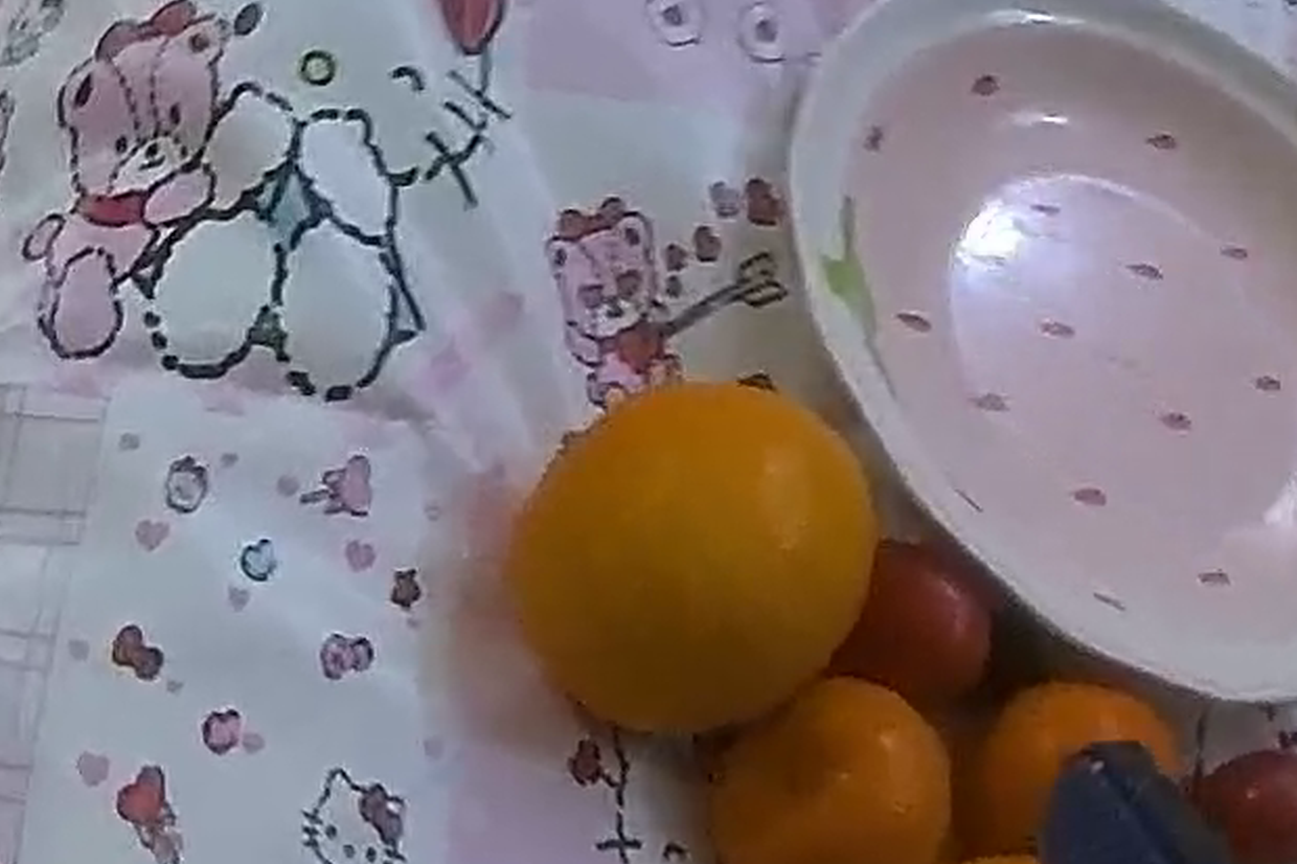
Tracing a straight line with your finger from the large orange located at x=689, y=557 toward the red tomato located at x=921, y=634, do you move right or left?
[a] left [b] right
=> [b] right
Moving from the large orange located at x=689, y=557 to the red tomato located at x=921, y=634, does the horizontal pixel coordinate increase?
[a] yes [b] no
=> [a] yes
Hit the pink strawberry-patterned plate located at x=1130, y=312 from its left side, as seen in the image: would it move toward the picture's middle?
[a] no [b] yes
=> [a] no
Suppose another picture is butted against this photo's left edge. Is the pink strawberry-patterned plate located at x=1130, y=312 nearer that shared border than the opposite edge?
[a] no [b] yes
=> [a] no
